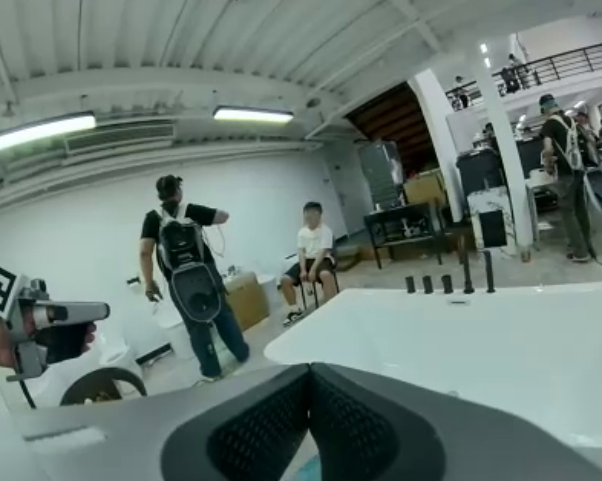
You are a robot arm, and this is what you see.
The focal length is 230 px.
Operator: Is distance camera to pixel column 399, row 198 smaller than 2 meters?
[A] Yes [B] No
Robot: [B]
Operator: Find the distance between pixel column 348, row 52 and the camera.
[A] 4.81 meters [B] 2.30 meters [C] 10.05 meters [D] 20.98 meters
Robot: [B]
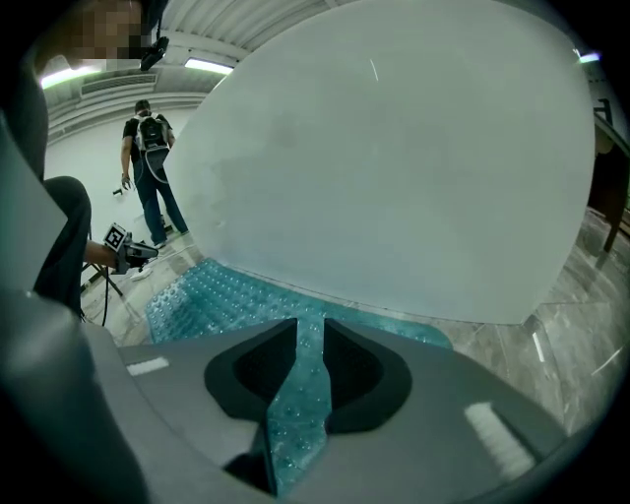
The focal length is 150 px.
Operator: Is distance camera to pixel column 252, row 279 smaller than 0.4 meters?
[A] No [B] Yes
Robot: [A]
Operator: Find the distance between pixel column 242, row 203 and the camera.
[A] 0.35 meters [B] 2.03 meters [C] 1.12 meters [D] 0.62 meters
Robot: [A]
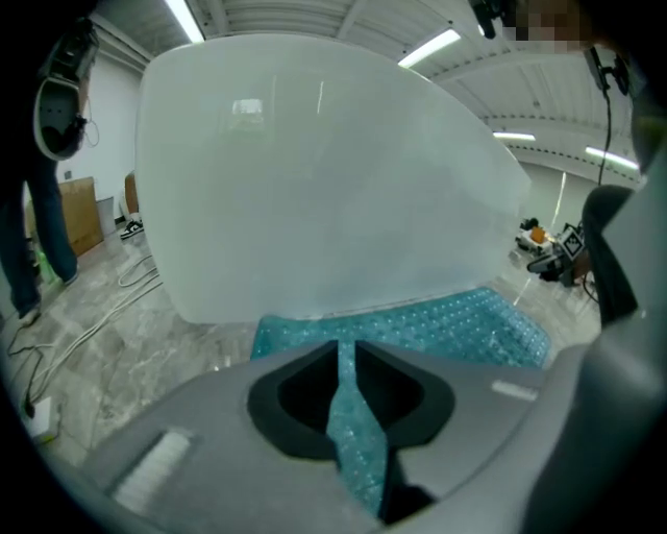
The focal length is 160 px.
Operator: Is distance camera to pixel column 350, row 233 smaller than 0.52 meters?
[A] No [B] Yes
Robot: [B]
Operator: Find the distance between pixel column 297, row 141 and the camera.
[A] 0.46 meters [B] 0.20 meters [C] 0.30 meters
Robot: [B]
